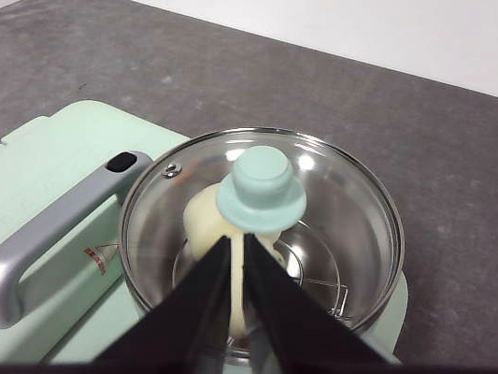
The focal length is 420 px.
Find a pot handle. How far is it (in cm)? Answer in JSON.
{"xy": [0, 273], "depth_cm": 23.5}
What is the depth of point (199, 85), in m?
0.608
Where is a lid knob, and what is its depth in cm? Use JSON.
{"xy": [262, 198], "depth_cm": 20.7}
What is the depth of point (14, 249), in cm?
24.3
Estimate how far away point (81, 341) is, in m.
0.272
